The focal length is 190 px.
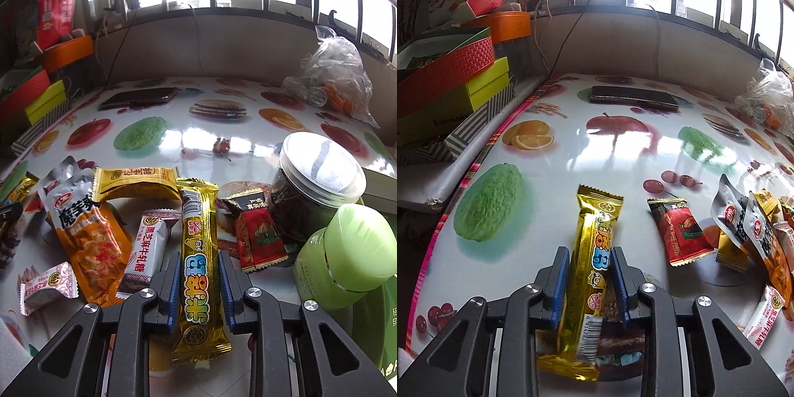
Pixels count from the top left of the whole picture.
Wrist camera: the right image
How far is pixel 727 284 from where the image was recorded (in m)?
0.111

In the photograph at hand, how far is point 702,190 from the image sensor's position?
17.2cm

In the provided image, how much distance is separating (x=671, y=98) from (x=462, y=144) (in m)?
0.372

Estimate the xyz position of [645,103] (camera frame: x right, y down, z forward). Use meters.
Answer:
(0.089, -0.166, 0.291)

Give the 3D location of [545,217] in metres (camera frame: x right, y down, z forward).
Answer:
(-0.040, 0.015, 0.147)

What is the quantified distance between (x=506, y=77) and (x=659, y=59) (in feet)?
1.320

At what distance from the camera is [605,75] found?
0.421 metres

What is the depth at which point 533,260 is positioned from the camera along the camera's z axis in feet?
0.409

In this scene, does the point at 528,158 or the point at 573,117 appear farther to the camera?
the point at 573,117

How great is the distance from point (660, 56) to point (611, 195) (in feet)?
1.643

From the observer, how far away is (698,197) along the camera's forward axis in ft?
0.546

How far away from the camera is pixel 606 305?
10.7 cm

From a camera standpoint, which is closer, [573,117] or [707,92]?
[573,117]

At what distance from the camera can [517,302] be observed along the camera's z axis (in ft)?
0.209

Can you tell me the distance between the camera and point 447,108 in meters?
0.210

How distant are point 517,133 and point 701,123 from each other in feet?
0.971

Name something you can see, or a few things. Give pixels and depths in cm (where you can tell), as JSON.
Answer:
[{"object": "phone", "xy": [633, 97], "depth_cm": 29.5}, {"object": "plastic bag", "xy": [769, 100]}, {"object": "long gold snack bar", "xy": [593, 232], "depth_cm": 11.5}, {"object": "fruit-print tablecloth", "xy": [619, 158], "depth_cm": 19.5}]
